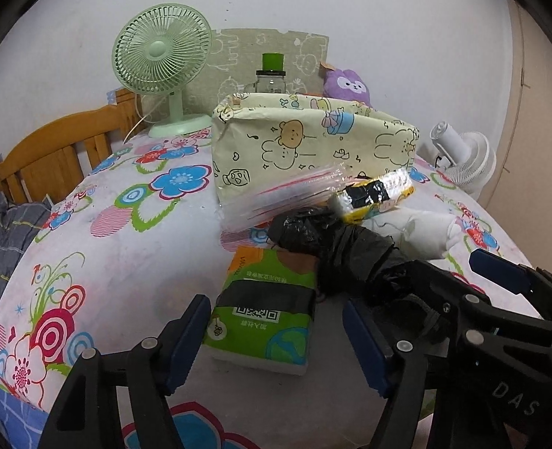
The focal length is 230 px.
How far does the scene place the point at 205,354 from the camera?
109mm

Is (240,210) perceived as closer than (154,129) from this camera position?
Yes

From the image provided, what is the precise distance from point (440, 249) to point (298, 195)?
0.108 m

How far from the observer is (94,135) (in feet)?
1.695

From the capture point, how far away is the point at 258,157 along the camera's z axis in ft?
0.590

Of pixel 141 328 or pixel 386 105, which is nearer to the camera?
pixel 141 328

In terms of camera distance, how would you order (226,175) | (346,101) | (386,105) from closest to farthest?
(226,175) < (346,101) < (386,105)

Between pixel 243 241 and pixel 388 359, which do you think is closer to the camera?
pixel 388 359

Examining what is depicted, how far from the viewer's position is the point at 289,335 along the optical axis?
0.098m

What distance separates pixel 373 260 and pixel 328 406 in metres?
0.084

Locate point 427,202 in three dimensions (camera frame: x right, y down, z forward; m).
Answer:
(0.210, -0.034, 0.262)

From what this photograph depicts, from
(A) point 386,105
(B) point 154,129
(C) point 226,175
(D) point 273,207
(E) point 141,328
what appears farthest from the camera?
(A) point 386,105

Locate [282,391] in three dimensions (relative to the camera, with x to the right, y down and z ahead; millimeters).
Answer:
(3, 87, 95)

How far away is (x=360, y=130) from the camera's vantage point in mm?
175

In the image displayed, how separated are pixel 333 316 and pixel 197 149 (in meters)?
0.355

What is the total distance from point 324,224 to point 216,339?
99mm

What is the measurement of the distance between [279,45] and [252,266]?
664mm

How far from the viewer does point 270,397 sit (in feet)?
0.301

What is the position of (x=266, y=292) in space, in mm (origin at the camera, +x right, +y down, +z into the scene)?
(-5, 36, 116)

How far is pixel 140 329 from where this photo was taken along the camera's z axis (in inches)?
4.54

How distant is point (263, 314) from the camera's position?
0.346 feet

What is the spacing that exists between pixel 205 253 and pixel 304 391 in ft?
0.409

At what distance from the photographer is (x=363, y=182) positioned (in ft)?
0.540
